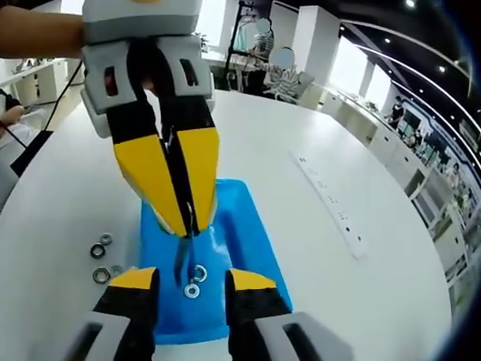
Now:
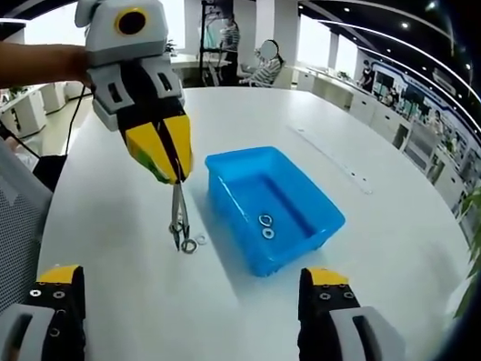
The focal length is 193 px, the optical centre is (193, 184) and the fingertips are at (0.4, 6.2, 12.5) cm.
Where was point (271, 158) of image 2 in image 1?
[237, 195]
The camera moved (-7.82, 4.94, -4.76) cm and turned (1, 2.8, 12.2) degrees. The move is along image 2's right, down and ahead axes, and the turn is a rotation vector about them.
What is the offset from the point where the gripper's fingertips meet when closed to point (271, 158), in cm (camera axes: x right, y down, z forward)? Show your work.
Same point in image 1: (237, 195)
Lens distortion: too large to triangulate
Estimated depth ~ 28.9 cm
Right of the camera ~ 12.5 cm
Down from the camera ~ -4.1 cm
Offset = (right, down, depth) - fingertips = (12.5, -4.1, 28.9) - (0.4, 6.2, 12.5) = (12.1, -10.3, 16.4) cm
If I closed now, would that point be between the fingertips? no
